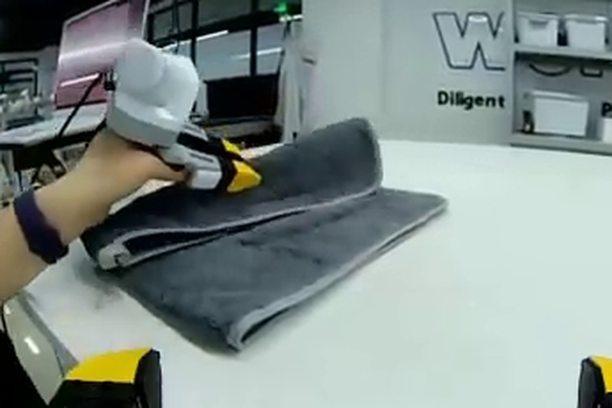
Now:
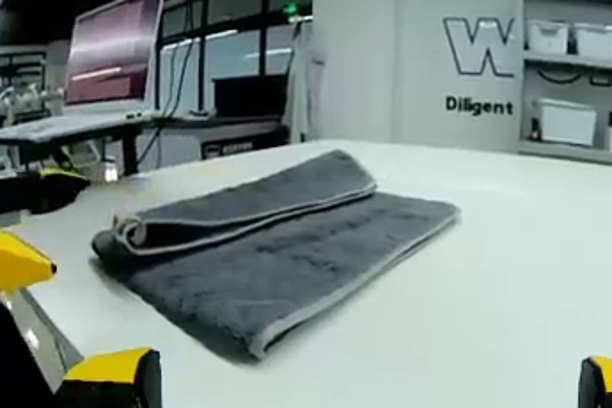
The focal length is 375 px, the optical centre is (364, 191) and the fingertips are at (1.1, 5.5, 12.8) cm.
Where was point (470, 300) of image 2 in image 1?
[456, 288]
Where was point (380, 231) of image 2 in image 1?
[365, 222]
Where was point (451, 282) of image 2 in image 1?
[436, 271]
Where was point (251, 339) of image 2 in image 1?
[228, 328]
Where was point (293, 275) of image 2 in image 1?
[275, 267]
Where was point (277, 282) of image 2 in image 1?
[258, 274]
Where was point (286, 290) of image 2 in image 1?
[267, 280]
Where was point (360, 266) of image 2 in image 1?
[344, 257]
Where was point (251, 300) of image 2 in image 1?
[230, 291]
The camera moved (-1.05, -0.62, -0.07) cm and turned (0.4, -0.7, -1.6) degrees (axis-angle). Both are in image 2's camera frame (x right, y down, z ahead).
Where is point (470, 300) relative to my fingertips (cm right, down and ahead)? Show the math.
Same point in image 1: (456, 288)
Lens distortion: too large to triangulate
Estimated depth: about 26.1 cm
Right of the camera: about 7.9 cm
Down from the camera: about 8.1 cm
From the fingertips = (right, down, depth) - fingertips = (7.9, 8.1, 26.1) - (1.1, 5.5, 12.8) = (6.8, 2.6, 13.3) cm
Between the fingers? no
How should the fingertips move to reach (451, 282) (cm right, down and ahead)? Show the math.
Same point in image 1: (436, 271)
Lens distortion: too large to triangulate
Estimated depth: about 29.1 cm
Right of the camera: about 7.0 cm
Down from the camera: about 7.4 cm
From the fingertips = (right, down, depth) - fingertips = (7.0, 7.4, 29.1) - (1.1, 5.5, 12.8) = (5.9, 1.9, 16.3) cm
Between the fingers? no
